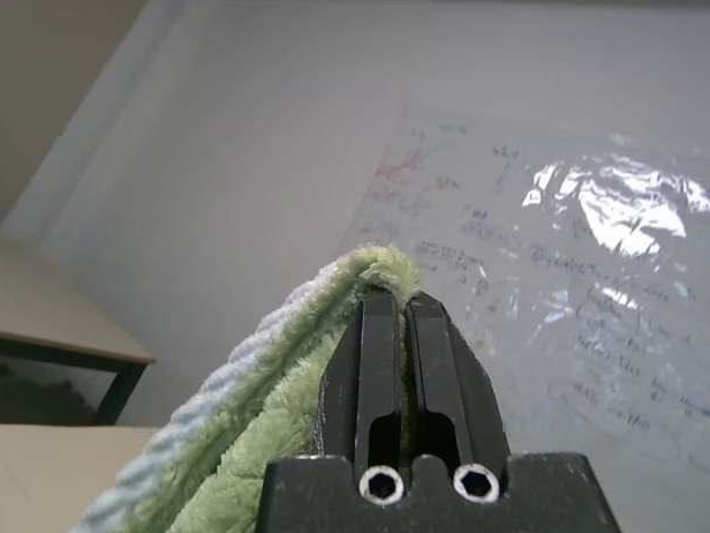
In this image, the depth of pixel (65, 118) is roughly 149.5 cm.
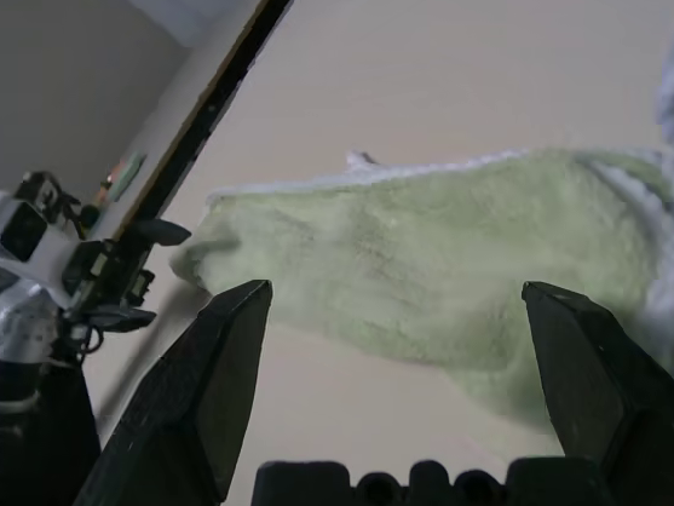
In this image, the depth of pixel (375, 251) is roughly 25.5 cm.
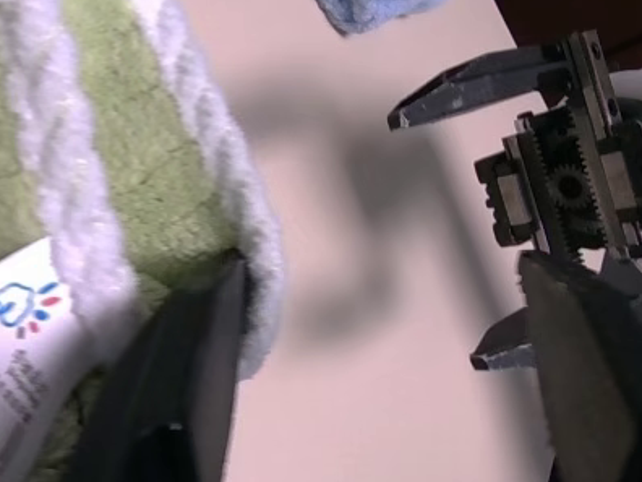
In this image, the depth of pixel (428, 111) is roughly 18.5 cm.
